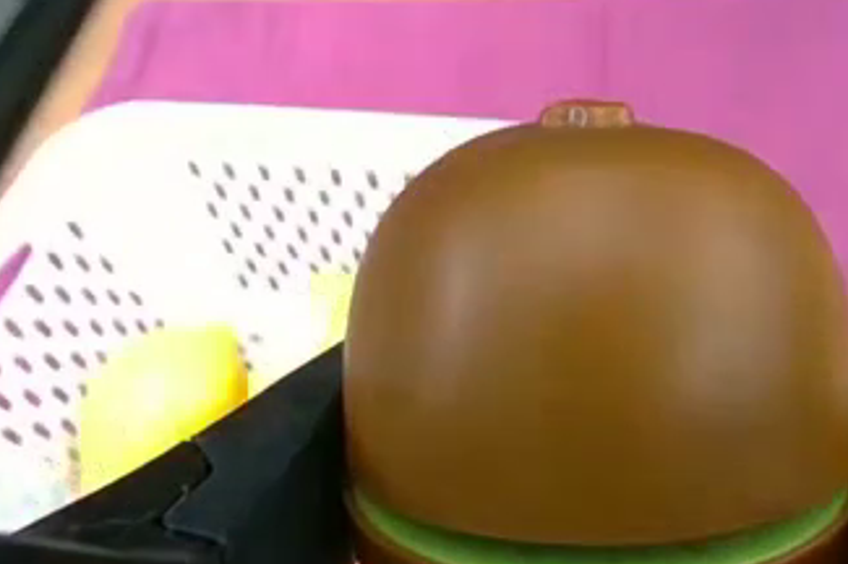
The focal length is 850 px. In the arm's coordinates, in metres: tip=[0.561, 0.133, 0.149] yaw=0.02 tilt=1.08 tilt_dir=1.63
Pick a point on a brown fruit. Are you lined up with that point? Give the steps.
Brown fruit: pixel (593, 340)
Spot straight below the gripper: (584, 377)
Error right in the image ≈ 0.000 m
Error up in the image ≈ -0.020 m (measured in the arm's xy plane; from this camera angle, the point appears above the landing spot)
Image right, in the arm's axes = (cos(yaw), sin(yaw)) = (cos(0.02), sin(0.02)) = (1.000, 0.020)
Image up, in the arm's axes = (-sin(yaw), cos(yaw)) = (-0.020, 1.000)
Move = error right * image right + error up * image up = 0.000 * (1.000, 0.020) + (-0.020) * (-0.020, 1.000) = (0.000, -0.020) m
New position = tip + move = (0.561, 0.133) + (0.000, -0.020) = (0.561, 0.113) m
Distance to move = sqrt(0.000^2 + (-0.020)^2) = 0.02000 m
Lined up (within 0.02 m)? 0.02000 >= 0.02, so no
